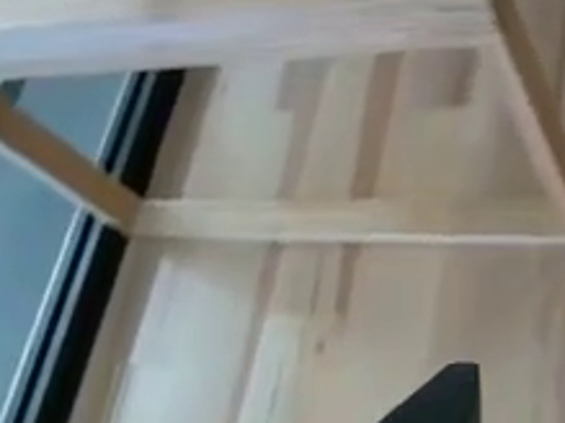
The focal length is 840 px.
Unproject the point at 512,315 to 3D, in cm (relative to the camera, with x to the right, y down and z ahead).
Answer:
(9.9, 4.5, 35.2)

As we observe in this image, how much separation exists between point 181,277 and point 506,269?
175 mm

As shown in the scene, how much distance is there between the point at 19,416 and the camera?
44.6cm

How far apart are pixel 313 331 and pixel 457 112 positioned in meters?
0.131

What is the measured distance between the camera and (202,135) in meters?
0.499

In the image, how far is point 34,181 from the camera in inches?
77.21

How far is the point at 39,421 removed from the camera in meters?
0.442

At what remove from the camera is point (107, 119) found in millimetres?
515

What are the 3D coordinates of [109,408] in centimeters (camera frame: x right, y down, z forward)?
(-8.1, 9.7, 43.9)

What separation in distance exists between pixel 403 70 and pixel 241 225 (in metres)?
0.118

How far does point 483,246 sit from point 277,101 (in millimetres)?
162

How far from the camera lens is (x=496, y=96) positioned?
1.352ft

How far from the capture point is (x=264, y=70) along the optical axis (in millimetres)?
501

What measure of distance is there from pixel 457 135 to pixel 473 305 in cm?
9.3

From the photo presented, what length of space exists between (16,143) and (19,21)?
0.112 meters

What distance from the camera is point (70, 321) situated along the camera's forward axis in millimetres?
461

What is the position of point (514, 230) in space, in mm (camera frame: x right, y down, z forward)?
(104, 8, 366)

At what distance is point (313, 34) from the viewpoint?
0.868ft
